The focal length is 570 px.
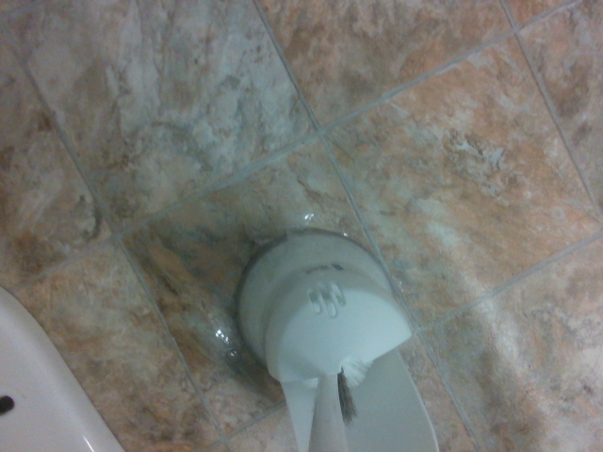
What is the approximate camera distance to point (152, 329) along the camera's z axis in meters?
0.490

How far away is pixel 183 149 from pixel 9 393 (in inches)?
9.46

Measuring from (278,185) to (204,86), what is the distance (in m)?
0.103

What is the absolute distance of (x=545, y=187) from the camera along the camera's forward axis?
0.518 m

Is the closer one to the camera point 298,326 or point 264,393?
point 298,326

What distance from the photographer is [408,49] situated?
1.622ft

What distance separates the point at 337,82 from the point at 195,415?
31.2 centimetres

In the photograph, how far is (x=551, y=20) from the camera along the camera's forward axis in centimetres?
50.7

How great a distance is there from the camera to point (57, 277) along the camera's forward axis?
47.7cm

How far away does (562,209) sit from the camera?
1.710ft

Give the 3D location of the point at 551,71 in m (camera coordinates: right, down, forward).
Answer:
(0.220, -0.137, 0.511)

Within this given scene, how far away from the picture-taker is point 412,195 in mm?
505

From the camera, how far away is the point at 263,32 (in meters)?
0.479

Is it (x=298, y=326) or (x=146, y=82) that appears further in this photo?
(x=146, y=82)

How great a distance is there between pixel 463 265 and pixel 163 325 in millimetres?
268

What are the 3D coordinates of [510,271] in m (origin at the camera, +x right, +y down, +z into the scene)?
(0.188, 0.041, 0.520)

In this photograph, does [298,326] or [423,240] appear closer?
[298,326]

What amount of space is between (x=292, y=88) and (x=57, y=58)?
0.190 metres

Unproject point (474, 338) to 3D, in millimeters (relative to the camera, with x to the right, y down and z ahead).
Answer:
(156, 102, 521)

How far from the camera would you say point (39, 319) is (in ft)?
1.575

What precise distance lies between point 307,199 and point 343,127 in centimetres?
6.9
